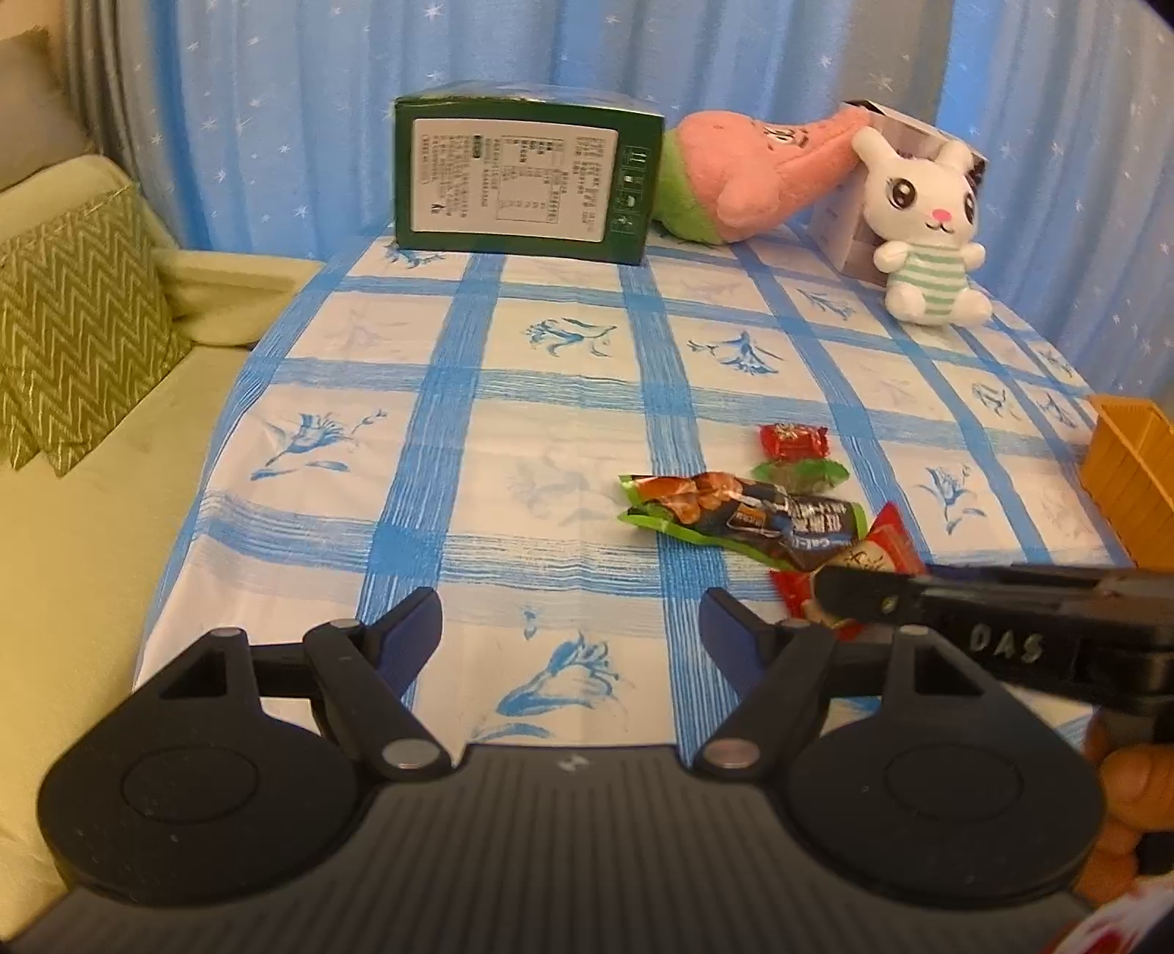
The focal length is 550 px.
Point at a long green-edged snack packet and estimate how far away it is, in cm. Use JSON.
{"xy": [784, 531], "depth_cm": 21.4}
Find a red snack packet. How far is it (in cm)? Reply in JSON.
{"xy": [784, 442], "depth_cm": 26.5}
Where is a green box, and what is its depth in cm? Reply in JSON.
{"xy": [519, 170], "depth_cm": 36.9}
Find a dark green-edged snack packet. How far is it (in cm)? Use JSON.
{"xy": [813, 475], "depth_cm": 24.3}
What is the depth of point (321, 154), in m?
0.78
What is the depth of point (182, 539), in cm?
19.0
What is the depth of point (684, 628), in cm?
19.9
